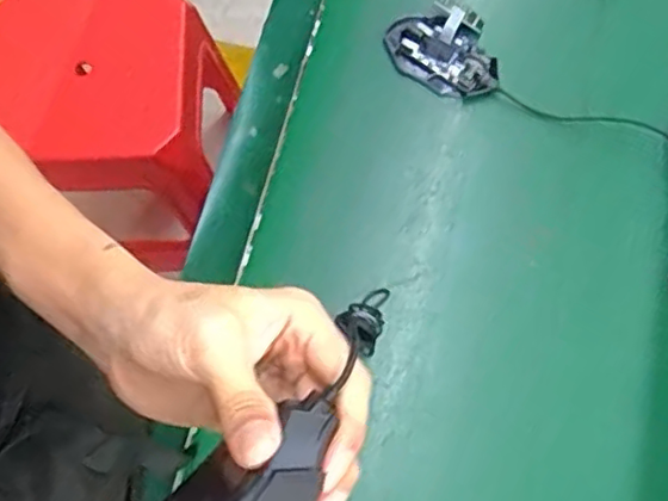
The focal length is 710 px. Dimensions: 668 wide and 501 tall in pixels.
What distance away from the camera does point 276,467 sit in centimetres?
24.8

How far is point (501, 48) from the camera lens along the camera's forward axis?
681 millimetres

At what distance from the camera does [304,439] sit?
0.848 ft

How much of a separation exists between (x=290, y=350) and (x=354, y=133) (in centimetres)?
39.7

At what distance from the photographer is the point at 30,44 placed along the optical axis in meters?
1.028

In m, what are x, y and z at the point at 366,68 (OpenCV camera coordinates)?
(0.032, -0.177, 0.693)

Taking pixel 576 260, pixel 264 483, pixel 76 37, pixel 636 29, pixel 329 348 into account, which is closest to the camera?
pixel 264 483

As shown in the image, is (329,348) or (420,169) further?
(420,169)

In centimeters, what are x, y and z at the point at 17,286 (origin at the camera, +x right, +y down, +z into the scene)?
(-15.4, 1.8, 35.2)

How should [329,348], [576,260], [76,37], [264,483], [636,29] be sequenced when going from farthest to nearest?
1. [76,37]
2. [636,29]
3. [576,260]
4. [329,348]
5. [264,483]

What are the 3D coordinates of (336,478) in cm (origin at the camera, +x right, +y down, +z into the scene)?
(0.1, 8.5, 26.7)

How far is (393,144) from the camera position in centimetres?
66.5

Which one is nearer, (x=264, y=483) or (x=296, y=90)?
(x=264, y=483)

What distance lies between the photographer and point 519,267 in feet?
2.088

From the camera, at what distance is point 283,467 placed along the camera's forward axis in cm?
24.9

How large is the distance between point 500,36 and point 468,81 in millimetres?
59

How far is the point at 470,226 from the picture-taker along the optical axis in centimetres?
64.7

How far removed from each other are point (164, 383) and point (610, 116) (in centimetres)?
51.7

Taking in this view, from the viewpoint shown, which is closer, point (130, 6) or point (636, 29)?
point (636, 29)

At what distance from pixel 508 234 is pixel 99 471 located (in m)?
0.399

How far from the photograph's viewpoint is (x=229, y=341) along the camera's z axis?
0.281m

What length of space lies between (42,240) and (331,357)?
0.154 metres

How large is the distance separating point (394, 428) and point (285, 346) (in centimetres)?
30.9
